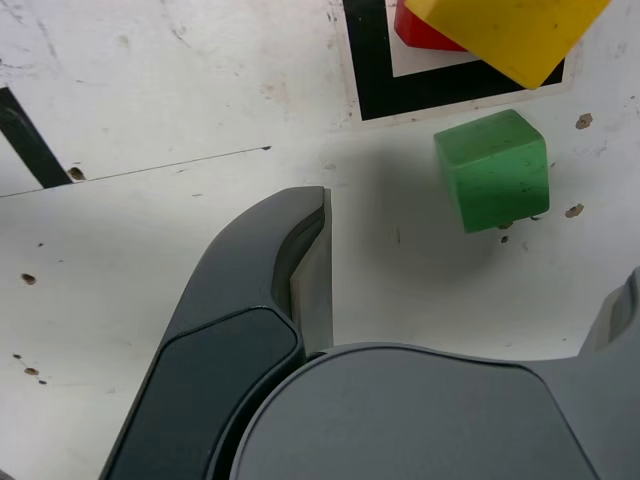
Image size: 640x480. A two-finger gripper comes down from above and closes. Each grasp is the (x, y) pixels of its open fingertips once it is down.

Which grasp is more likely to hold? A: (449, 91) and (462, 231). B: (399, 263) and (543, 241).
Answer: A

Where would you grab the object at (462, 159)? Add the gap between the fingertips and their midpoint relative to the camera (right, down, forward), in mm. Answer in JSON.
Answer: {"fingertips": [[404, 199], [567, 173]], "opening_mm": 86, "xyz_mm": [91, -29, 211]}

